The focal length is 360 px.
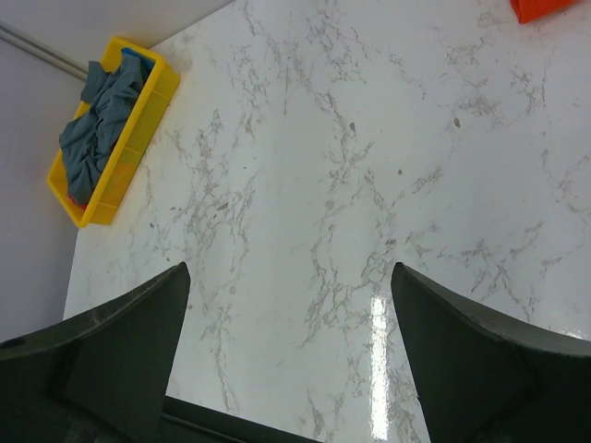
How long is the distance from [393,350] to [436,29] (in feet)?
1.246

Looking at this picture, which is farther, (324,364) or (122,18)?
(122,18)

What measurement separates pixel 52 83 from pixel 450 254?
3.169 feet

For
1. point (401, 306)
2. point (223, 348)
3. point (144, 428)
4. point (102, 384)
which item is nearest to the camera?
point (102, 384)

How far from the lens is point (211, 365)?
20.70 inches

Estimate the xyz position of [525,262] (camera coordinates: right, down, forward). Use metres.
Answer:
(0.217, 0.038, 0.334)

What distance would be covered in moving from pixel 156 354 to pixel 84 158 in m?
0.734

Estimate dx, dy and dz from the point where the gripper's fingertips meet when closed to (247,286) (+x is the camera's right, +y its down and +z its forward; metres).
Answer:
(-0.065, 0.071, 0.369)

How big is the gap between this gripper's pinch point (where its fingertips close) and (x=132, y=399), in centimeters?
7.2

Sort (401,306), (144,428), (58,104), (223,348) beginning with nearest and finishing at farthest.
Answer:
1. (144,428)
2. (401,306)
3. (223,348)
4. (58,104)

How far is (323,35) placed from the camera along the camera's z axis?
20.90 inches

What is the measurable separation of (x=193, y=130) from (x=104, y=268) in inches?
13.53

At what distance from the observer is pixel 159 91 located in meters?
0.695

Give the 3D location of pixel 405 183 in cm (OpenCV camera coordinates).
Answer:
(12.9, -4.5, 41.6)

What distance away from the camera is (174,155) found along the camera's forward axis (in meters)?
0.681

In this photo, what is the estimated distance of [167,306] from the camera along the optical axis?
0.124 m

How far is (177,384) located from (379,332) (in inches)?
13.42

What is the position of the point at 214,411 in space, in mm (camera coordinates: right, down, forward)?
(-112, 268, 508)

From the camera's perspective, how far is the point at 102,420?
3.26 inches

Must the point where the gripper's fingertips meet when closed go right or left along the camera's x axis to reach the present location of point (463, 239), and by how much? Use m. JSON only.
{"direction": "right", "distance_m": 0.176}

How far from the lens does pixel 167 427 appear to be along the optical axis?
0.548m

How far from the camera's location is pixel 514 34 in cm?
38.0

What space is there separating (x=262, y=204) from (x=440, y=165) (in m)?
0.250

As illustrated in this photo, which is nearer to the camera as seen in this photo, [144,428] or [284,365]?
[144,428]

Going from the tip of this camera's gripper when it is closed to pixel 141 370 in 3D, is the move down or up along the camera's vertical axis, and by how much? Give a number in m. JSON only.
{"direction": "down", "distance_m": 0.022}

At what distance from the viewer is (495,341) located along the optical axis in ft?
0.243

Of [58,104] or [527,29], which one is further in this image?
[58,104]
